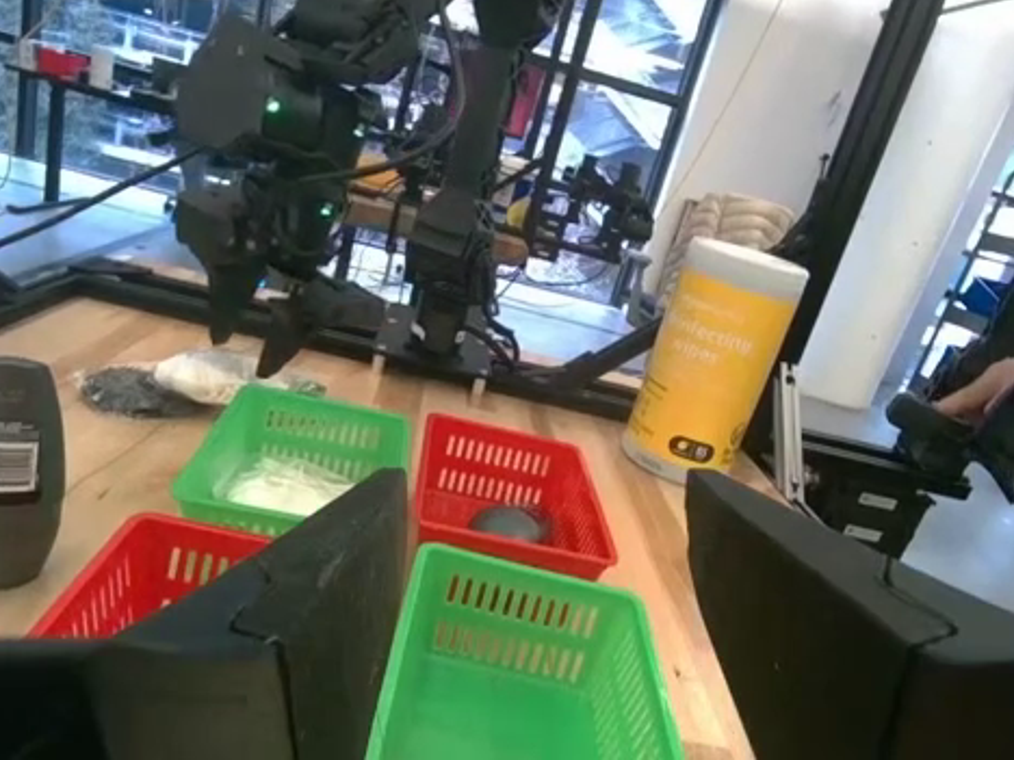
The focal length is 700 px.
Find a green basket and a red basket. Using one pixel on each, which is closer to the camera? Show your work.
Green basket: at (521, 680), depth ≈ 35.2 cm
Red basket: at (165, 555), depth ≈ 30.9 cm
Compare the depths: 30.9 < 35.2
Closer to the camera: red basket
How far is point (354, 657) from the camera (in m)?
0.08
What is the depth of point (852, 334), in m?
4.23
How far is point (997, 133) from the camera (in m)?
4.03
